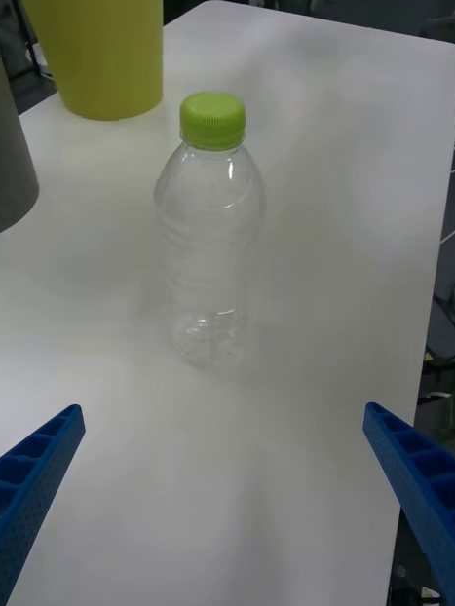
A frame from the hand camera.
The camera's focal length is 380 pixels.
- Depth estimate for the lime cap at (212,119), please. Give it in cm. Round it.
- 17 centimetres.
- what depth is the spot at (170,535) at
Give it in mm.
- 255 millimetres.
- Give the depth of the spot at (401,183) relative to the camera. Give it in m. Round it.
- 0.50 metres.
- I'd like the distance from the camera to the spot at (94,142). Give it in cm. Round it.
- 53 centimetres.
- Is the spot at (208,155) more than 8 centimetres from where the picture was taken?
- Yes.
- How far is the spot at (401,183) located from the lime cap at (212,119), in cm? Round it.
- 41 centimetres.
